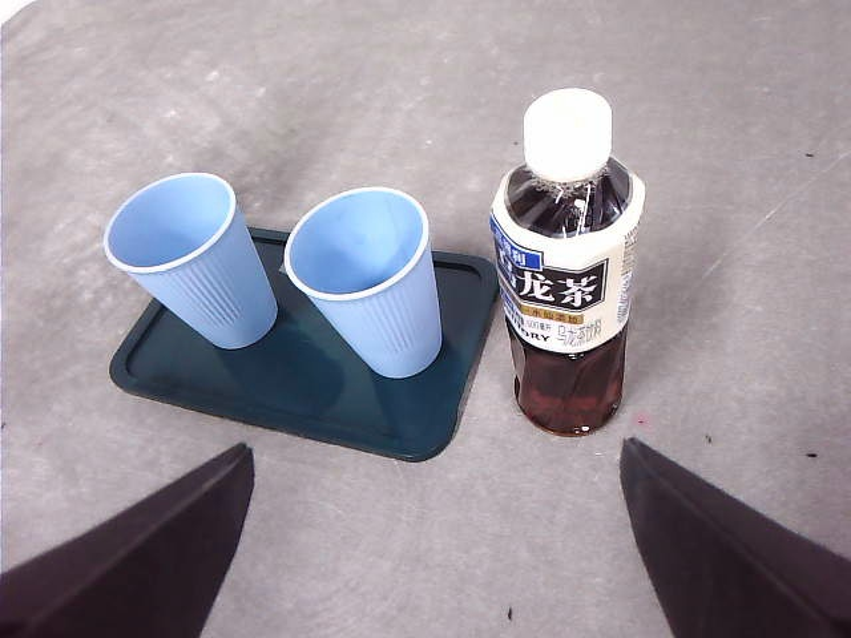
If a sonar at the camera pinged, whose echo would come back last, the tea bottle @ (568, 279) or the cups? the cups
Which side of the cups, right or left in the camera view, faces away from the tea bottle @ (568, 279)? left
Which way should the gripper drift, right or left, to bump into the cups? left
Which vertical edge of the picture, right or left, is nearest to the tea bottle @ (568, 279)? right
